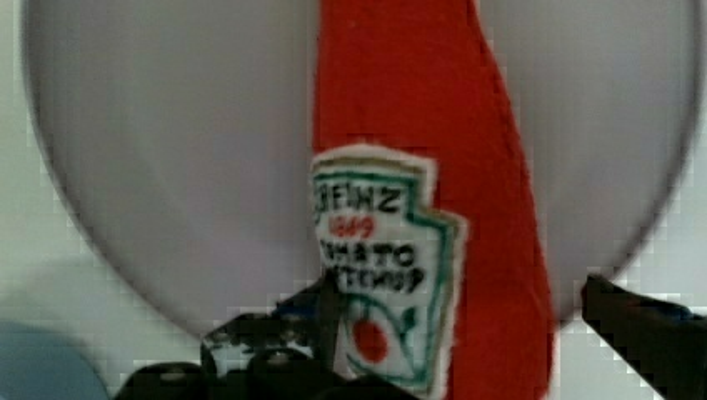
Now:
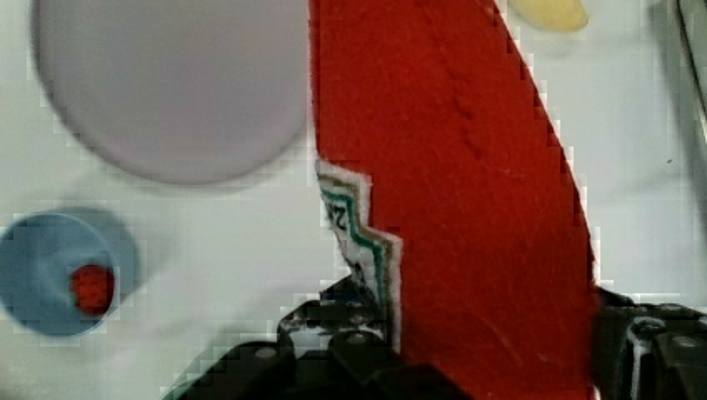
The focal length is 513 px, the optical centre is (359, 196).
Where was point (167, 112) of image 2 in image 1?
out of view
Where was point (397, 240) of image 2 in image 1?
moved
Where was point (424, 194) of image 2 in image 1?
moved
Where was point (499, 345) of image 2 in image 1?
moved
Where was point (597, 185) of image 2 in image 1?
out of view
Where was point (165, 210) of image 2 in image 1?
out of view
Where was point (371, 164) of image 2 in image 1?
moved
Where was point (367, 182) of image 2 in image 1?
moved
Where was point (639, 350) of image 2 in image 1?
on the gripper
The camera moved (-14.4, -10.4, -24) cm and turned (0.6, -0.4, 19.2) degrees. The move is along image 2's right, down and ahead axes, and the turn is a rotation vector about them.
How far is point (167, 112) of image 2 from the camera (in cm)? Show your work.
Match in image 1: out of view, so can't triangulate
Estimated depth ~ 42.8 cm
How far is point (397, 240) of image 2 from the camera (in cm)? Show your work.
Match in image 1: it moved, so can't triangulate
Estimated depth ~ 13.7 cm
